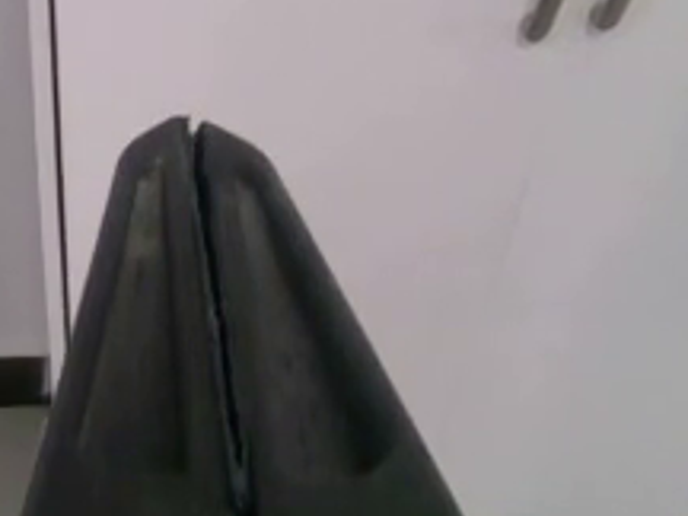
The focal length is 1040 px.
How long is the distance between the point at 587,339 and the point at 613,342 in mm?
17

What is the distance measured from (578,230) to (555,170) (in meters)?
0.048

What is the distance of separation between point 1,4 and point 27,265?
10.30 inches

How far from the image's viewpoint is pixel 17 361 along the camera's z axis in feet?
3.215

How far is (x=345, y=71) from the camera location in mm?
503

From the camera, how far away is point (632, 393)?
71.8 centimetres

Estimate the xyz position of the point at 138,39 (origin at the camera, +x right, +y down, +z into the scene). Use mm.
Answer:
(-94, -99, 469)

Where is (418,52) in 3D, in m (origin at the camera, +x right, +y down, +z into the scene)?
(0.032, -0.095, 0.504)

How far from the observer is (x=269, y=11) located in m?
0.472

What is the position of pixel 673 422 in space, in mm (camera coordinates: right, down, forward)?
(203, 104, 747)

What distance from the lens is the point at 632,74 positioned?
1.765 ft

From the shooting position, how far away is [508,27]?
19.83 inches

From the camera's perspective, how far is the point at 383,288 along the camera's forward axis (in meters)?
0.611

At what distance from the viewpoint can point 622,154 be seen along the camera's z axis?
0.572 metres

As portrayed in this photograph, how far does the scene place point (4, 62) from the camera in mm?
758
